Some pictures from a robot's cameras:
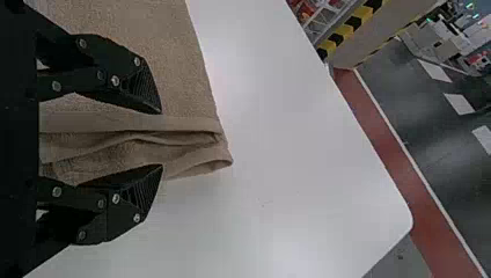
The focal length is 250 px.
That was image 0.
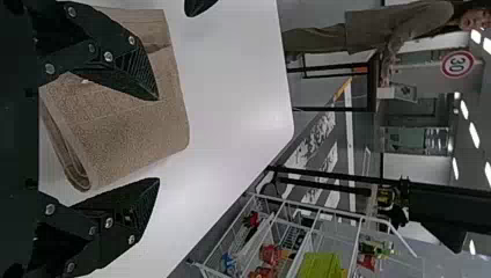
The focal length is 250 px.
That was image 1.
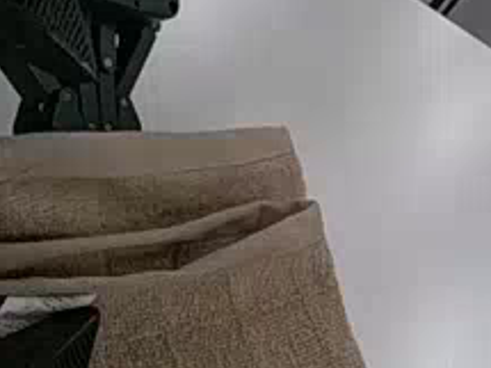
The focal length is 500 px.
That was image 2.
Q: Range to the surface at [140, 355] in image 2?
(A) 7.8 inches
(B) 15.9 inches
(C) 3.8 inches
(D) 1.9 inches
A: A
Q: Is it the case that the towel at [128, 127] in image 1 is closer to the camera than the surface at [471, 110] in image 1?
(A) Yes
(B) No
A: A
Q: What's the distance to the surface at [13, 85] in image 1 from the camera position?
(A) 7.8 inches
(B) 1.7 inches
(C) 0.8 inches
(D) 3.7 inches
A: D
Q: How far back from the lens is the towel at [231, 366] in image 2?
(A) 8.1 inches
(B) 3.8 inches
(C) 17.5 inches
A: A
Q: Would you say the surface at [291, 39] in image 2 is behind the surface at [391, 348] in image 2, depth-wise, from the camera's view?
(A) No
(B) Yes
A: B
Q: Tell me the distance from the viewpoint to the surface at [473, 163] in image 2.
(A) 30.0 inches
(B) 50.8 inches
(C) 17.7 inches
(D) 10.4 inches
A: C
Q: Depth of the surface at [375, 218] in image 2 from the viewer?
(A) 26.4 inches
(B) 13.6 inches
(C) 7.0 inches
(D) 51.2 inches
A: B
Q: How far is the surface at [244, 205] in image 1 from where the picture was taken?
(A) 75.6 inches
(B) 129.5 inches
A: A
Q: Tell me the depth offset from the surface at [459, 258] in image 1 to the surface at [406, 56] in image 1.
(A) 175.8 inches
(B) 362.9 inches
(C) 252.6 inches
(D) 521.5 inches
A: C
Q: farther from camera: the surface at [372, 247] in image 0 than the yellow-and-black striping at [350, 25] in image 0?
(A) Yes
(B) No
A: B
